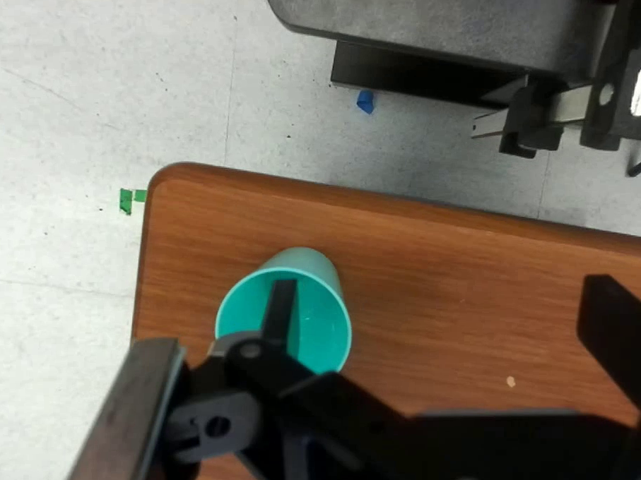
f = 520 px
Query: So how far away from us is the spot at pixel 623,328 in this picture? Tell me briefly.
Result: The estimated depth of the spot at pixel 623,328 from the camera is 13.2 centimetres.
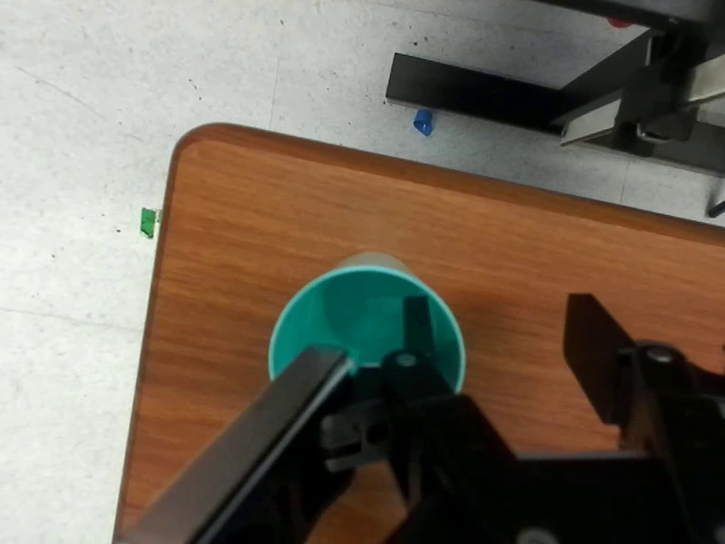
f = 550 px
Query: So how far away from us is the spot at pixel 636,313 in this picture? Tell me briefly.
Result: The estimated depth of the spot at pixel 636,313 from the camera is 20.2 centimetres.
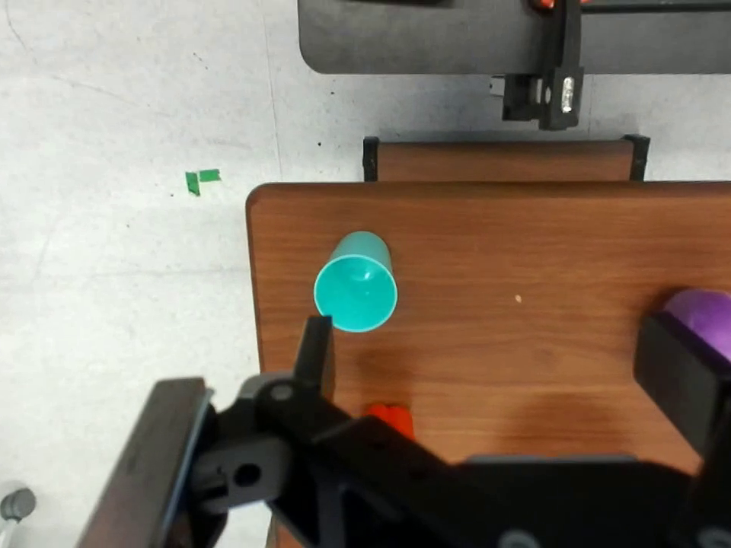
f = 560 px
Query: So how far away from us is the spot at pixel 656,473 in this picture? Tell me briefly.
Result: The estimated depth of the spot at pixel 656,473 from the camera is 9.2 centimetres.
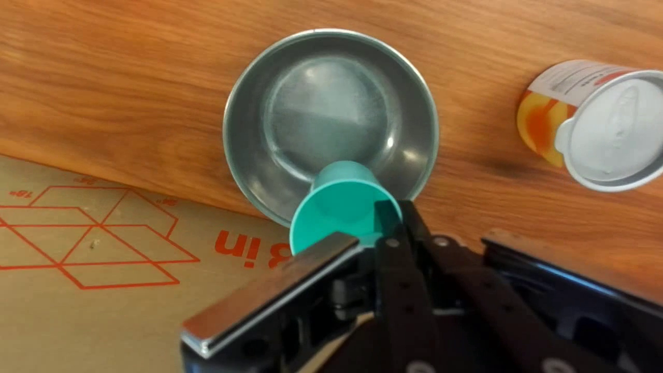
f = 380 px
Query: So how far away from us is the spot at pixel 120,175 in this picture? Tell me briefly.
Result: The estimated depth of the spot at pixel 120,175 from the camera is 29.2 centimetres.
